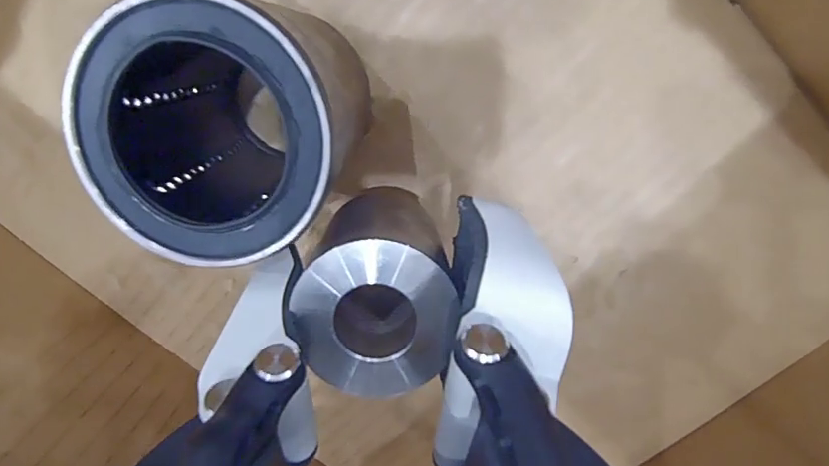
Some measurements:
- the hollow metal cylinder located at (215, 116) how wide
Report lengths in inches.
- I'd put it at 1.9 inches.
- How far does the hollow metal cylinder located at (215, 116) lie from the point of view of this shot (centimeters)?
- About 13.0 centimeters from the camera.
